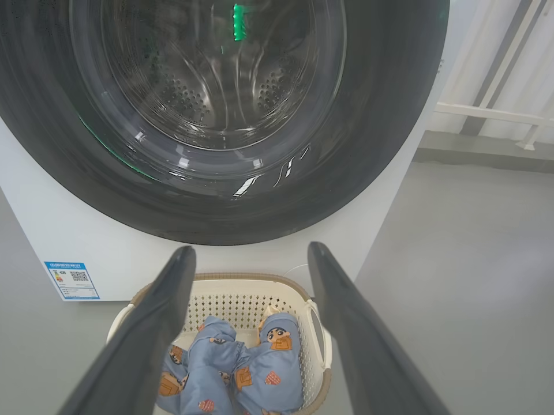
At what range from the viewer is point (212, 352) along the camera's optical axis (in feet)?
1.336

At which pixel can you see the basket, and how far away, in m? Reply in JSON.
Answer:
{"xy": [236, 279], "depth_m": 0.492}

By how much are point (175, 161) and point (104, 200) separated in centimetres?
10.5

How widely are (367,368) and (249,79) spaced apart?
0.368 m

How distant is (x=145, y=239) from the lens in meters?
0.446

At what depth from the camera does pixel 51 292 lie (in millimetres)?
545

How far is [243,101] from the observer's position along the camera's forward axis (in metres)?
0.385

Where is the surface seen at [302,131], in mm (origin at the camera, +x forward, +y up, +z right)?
(385, 101, 33)

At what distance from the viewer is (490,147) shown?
53.10 inches

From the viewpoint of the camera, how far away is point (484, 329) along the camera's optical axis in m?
0.634

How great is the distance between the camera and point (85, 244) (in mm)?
435

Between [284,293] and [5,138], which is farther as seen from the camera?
[284,293]

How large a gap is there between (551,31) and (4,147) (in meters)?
1.663

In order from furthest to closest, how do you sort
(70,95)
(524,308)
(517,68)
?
(517,68), (524,308), (70,95)

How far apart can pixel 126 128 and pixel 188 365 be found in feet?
1.077

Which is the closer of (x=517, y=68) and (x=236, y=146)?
(x=236, y=146)

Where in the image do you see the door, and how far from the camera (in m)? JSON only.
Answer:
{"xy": [214, 219], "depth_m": 0.399}

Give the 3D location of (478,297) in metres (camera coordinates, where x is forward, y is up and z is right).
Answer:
(0.704, -0.215, 0.479)

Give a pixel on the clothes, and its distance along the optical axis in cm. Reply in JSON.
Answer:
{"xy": [260, 369], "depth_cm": 42.1}

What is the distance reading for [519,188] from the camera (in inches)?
47.39

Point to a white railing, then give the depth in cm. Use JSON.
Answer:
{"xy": [526, 120], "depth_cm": 125.9}
